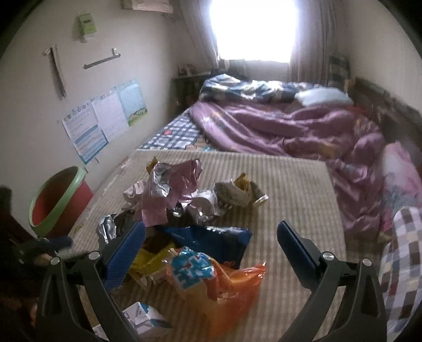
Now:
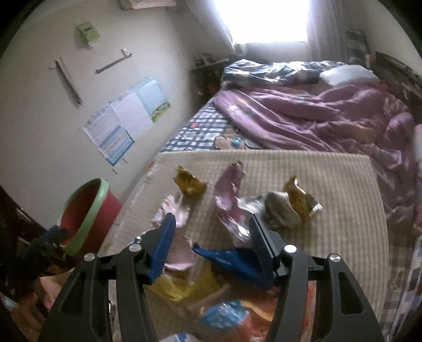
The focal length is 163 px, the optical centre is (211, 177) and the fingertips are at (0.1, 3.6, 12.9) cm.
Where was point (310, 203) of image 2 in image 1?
[255, 191]
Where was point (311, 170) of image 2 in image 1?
[267, 169]
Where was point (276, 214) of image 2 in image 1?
[227, 199]
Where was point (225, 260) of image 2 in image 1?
[180, 235]
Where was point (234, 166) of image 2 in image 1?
[194, 162]
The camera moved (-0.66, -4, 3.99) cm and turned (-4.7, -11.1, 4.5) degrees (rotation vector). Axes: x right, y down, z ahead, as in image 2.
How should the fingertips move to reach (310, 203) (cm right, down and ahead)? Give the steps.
In image 1: (255, 191)
Lens distortion: too large to triangulate
Estimated depth ≈ 18.8 cm
Right of the camera ≈ 13.4 cm
Down from the camera ≈ 3.5 cm
From the fingertips = (right, down, depth) - fingertips = (13.4, 3.5, 18.8) - (0.1, 3.6, 12.9) = (13.3, -0.1, 5.9) cm
Between the fingers? no
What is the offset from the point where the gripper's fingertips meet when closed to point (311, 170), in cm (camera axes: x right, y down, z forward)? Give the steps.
In image 1: (267, 169)
Lens distortion: large, but it mostly cancels out here
Without the rotation = (267, 169) rotated by (4.7, 11.1, -4.5) degrees = (305, 148)
Shift in y = 148 - 170 = -22 px
Pixels from centre = 148 - 177 = -29 px
Depth = (focal length * move down - pixels from centre * move ahead) / shift = (163 * (-4) - (-29) * 3.99) / (-22) = (-652 - (-115.71)) / (-22) = -536.29 / (-22) = 24.4 cm
Right of the camera ≈ 17.4 cm
Down from the camera ≈ -1.2 cm
From the fingertips = (right, down, depth) - fingertips = (17.4, -1.2, 24.4) - (0.1, 3.6, 12.9) = (17.3, -4.8, 11.5) cm
Between the fingers? no
